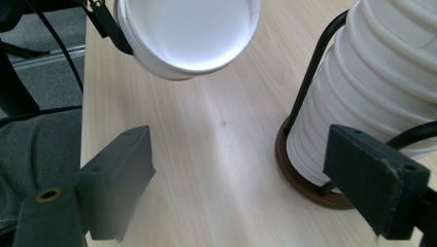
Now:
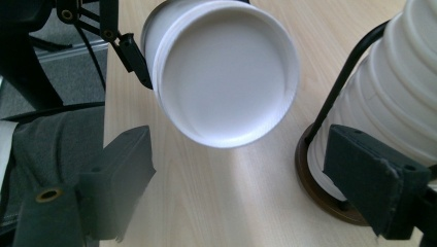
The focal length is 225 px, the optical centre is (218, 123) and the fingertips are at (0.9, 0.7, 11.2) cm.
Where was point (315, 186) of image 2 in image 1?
[295, 174]
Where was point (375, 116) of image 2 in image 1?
[343, 96]
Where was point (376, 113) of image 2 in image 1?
[343, 93]
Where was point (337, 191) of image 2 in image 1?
[315, 177]
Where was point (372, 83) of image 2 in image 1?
[338, 65]
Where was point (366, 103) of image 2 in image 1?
[334, 84]
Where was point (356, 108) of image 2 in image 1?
[326, 91]
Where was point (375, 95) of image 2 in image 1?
[341, 75]
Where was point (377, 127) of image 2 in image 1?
[346, 106]
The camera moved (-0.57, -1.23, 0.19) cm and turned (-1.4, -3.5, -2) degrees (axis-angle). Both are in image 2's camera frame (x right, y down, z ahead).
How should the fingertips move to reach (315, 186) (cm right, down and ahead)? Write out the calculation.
Same point in image 1: (295, 174)
Lens distortion: small
Corrected for the turn = (295, 174) rotated by (1.4, 3.5, 2) degrees = (308, 172)
Parallax in y = 172 - 186 = -14 px
Pixels from centre = 172 - 123 = 49 px
Depth = (focal length * move down - pixels from centre * move ahead) / parallax = (225 * (-1.23) - 49 * 0.19) / (-14) = (-276.75 - 9.31) / (-14) = -286.06 / (-14) = 20.4 cm
Right of the camera = (x - centre x) * depth / focal length = (315 - 218) * 20.4 / 225 = 8.8 cm
Down from the camera = (y - centre y) * depth / focal length = (186 - 123) * 20.4 / 225 = 5.7 cm
From the fingertips = (right, down, depth) - fingertips = (8.8, 5.7, 20.4) - (0.9, 0.7, 11.2) = (7.9, 5.0, 9.2) cm
Is that point where the fingertips would close? no
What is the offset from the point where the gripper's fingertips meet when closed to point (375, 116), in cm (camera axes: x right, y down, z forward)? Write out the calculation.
Same point in image 1: (343, 96)
Lens distortion: small
Corrected for the turn = (343, 96) rotated by (1.4, 3.5, 2) degrees = (363, 94)
Parallax in y = 94 - 116 = -22 px
Pixels from centre = 94 - 123 = -29 px
Depth = (focal length * move down - pixels from centre * move ahead) / parallax = (225 * (-1.23) - (-29) * 0.19) / (-22) = (-276.75 - (-5.51)) / (-22) = -271.24 / (-22) = 12.3 cm
Right of the camera = (x - centre x) * depth / focal length = (375 - 218) * 12.3 / 225 = 8.6 cm
Down from the camera = (y - centre y) * depth / focal length = (116 - 123) * 12.3 / 225 = -0.4 cm
From the fingertips = (right, down, depth) - fingertips = (8.6, -0.4, 12.3) - (0.9, 0.7, 11.2) = (7.7, -1.1, 1.1) cm
Is that point where the fingertips would close? no
